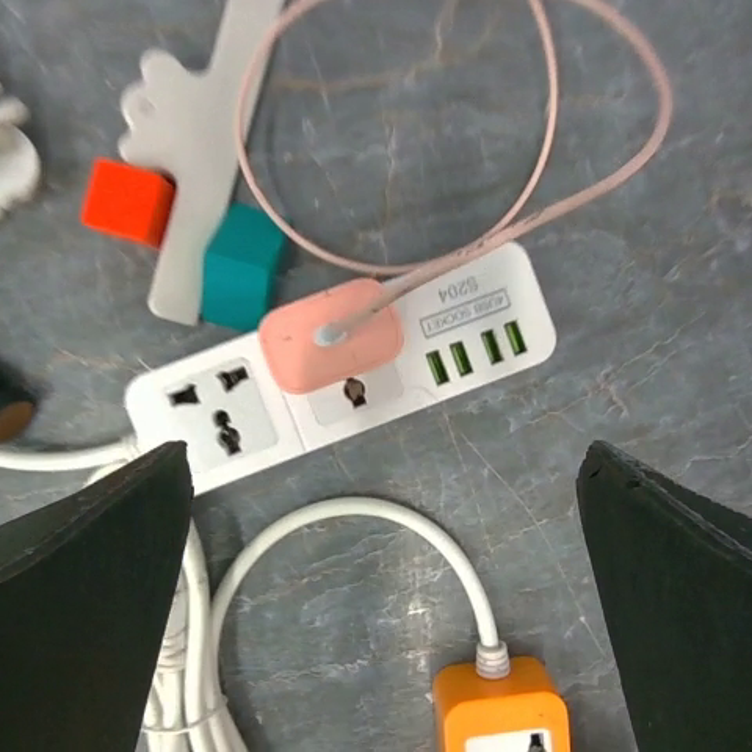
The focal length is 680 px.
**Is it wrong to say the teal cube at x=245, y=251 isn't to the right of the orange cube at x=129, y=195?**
Yes

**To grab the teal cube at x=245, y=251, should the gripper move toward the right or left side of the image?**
Left

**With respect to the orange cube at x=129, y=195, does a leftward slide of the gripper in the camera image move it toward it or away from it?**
Toward it

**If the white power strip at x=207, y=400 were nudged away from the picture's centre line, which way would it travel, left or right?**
Left

